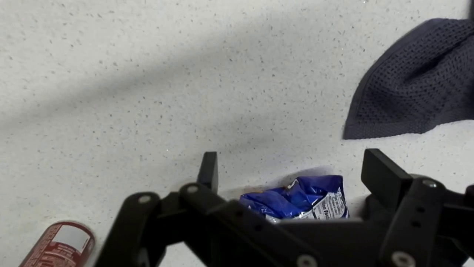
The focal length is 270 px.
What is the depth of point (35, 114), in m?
0.25
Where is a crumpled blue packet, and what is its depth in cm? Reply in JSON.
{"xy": [296, 197], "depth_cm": 28.4}
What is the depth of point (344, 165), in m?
0.31
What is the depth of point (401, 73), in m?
0.26
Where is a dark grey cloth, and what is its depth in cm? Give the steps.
Position in the image: (414, 82)
Edge pixels: (408, 32), (408, 133)
Span in the image = 133 − 32 = 101 px
True span ≈ 10.6 cm
Distance = focal length × true span ÷ span in the image = 270 × 10.6 ÷ 101 = 28.3 cm
